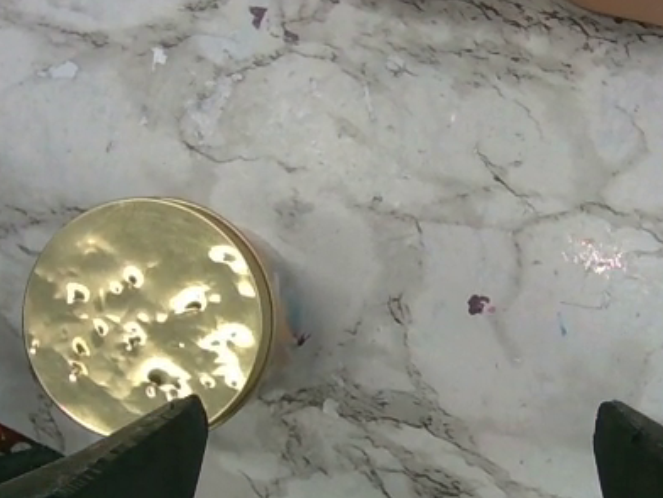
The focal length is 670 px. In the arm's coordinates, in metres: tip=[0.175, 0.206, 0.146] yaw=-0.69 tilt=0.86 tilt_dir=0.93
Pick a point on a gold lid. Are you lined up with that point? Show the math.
Gold lid: pixel (149, 298)
Going straight down, the gripper lands at: (429, 374)
Error right in the image ≈ -0.088 m
Error up in the image ≈ 0.031 m
Image right, in the arm's axes = (cos(yaw), sin(yaw)) = (cos(-0.69), sin(-0.69)) = (0.771, -0.637)
Image up, in the arm's axes = (-sin(yaw), cos(yaw)) = (0.637, 0.771)
Move = error right · image right + error up · image up = -0.088 · (0.771, -0.637) + 0.031 · (0.637, 0.771) = (-0.048, 0.080) m
New position = tip + move = (0.175, 0.206) + (-0.048, 0.080) = (0.127, 0.286) m
Distance to move = √((-0.048)² + 0.080²) = 0.093 m
Lined up (within 0.02 m)? 0.093 ≥ 0.02, so no
